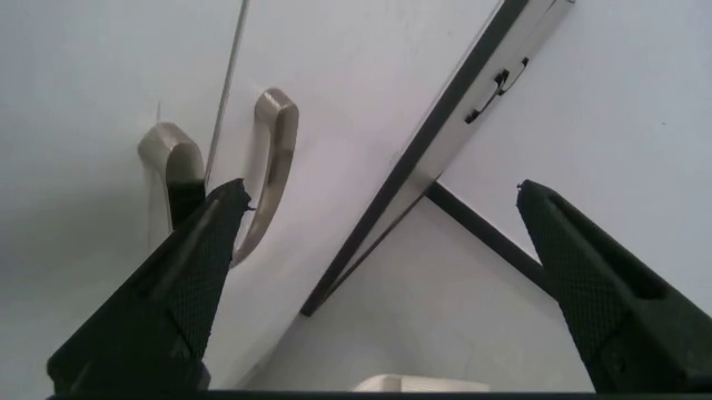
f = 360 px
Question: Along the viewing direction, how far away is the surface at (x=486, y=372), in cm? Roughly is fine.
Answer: 84 centimetres.

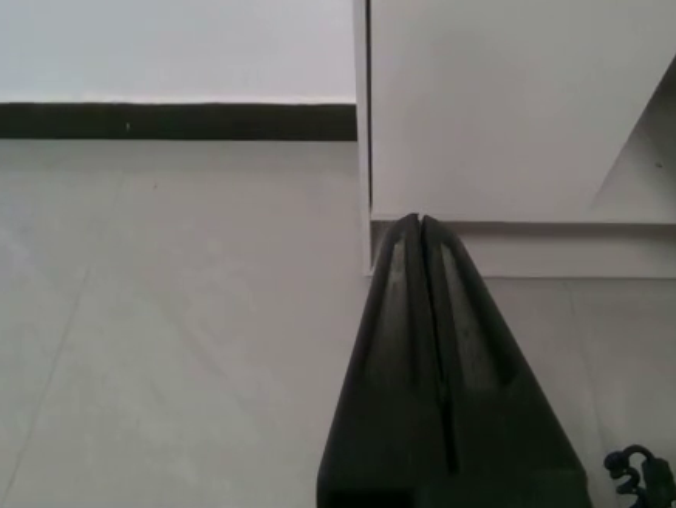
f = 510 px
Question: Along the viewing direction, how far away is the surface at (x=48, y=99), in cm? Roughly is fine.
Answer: 67 centimetres.

